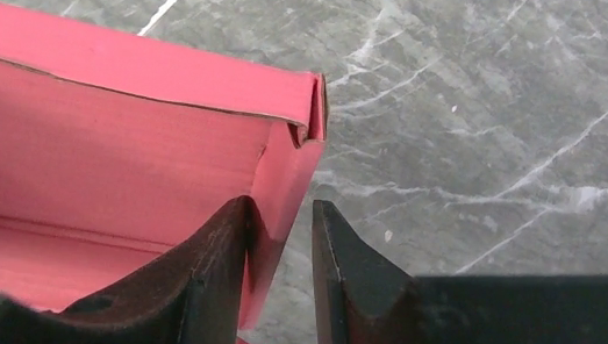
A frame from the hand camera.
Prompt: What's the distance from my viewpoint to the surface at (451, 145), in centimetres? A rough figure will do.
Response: Approximately 26 centimetres.

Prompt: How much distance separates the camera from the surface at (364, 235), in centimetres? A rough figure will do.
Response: Approximately 26 centimetres.

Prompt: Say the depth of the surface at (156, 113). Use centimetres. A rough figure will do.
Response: Approximately 13 centimetres.

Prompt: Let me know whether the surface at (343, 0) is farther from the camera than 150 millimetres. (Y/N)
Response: Y.

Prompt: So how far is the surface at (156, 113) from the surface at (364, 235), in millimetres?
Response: Approximately 154 millimetres.

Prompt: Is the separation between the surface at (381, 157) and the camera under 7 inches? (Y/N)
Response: N.

